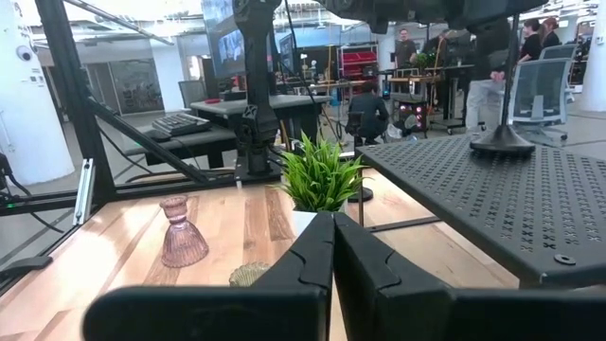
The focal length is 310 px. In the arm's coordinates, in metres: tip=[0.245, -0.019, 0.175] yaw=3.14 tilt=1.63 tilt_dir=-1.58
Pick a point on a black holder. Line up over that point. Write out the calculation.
Black holder: pixel (502, 141)
Where the gripper would land: below the picture
Error right in the picture ≈ 0.219 m
Error up in the picture ≈ 0.250 m
Picture right, in the arm's axes = (cos(yaw), sin(yaw)) = (cos(3.14), sin(3.14)) = (-1.000, 0.002)
Picture up, in the arm's axes = (-sin(yaw), cos(yaw)) = (-0.002, -1.000)
Move = error right * picture right + error up * picture up = 0.219 * (-1.000, 0.002) + 0.250 * (-0.002, -1.000) = (-0.220, -0.250) m
Goal = tip + move = (0.245, -0.019) + (-0.220, -0.250) = (0.025, -0.269) m
Length of the move = sqrt((-0.220)^2 + (-0.250)^2) = 0.333 m
Lined up to begin with (within 0.02 m)? 0.333 >= 0.02, so no
